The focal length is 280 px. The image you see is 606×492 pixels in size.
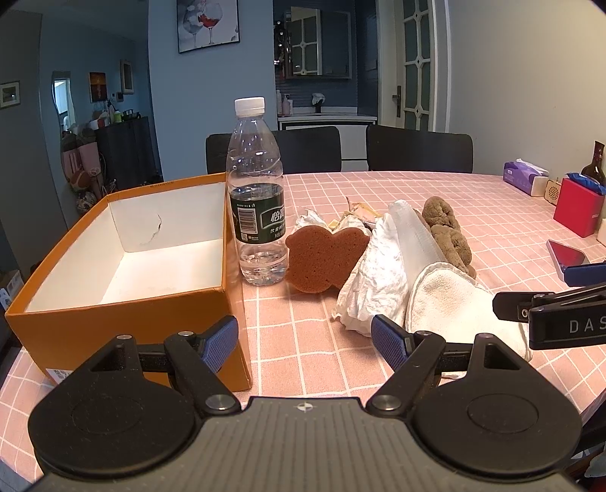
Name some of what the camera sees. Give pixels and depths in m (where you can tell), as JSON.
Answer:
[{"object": "pink checked worktop", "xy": [505, 233], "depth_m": 0.479}, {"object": "brown sponge", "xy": [322, 257], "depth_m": 0.320}, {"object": "crumpled white cloth", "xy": [375, 280], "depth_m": 0.252}, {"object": "clear water bottle", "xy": [258, 197]}, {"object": "open orange box", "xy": [125, 265], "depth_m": 0.397}]

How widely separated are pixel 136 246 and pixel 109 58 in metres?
3.875

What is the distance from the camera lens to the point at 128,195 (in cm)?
38.6

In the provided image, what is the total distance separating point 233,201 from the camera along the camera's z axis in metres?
0.310

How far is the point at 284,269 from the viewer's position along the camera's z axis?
37.0 centimetres

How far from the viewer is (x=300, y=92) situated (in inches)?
90.25

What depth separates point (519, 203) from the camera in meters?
0.637

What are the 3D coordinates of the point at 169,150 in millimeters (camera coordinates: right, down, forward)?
(-1049, -780, 1891)

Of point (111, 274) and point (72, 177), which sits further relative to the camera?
point (72, 177)

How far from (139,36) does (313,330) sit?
4.828 m

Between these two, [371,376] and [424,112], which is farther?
[424,112]

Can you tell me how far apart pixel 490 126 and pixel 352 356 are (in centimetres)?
117.5

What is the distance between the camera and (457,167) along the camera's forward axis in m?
0.882

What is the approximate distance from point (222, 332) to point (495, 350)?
0.368 ft

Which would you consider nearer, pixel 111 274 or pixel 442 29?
pixel 111 274

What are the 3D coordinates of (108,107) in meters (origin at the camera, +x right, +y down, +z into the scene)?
(-2.487, -1.818, 2.552)

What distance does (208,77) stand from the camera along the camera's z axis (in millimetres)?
1645

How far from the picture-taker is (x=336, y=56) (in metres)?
2.215
